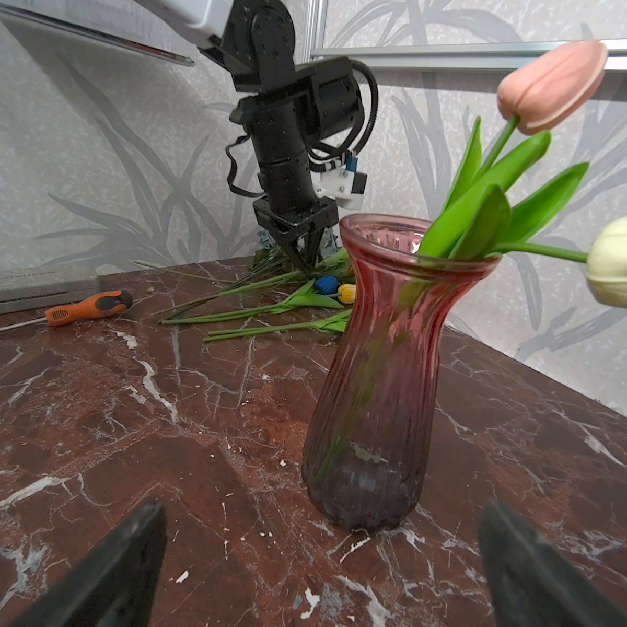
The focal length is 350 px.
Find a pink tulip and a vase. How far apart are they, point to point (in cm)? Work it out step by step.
Pink tulip: pixel (552, 85), depth ≈ 17.0 cm
Vase: pixel (371, 423), depth ≈ 23.8 cm
Difference across the image ≈ 18.9 cm
Depth difference = 23.8 - 17.0 = 6.8 cm
Straight-line distance = √(difference across the image² + depth difference²) = √(18.9² + 6.8²) = 20.1 cm
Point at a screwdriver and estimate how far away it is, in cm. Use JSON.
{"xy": [106, 303], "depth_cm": 48.7}
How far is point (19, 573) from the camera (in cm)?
22.6
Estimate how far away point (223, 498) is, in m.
0.289
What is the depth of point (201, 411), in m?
0.370
